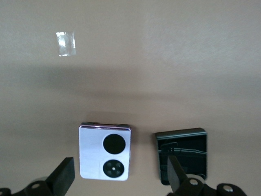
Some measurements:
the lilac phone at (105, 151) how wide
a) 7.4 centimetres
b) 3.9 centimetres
a
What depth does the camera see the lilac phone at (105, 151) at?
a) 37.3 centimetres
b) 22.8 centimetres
b
